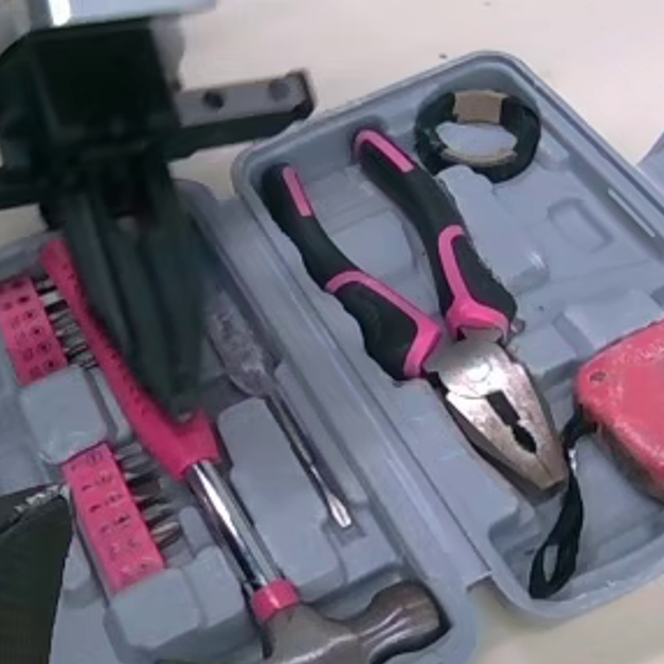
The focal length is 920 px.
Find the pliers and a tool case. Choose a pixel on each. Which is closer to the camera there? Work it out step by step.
Pliers: at (488, 393), depth ~ 26.7 cm
Tool case: at (602, 247), depth ~ 29.7 cm
Compare the depths: 26.7 < 29.7
Answer: pliers
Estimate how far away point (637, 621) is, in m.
0.243
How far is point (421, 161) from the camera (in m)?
0.333
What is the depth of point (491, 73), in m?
0.337
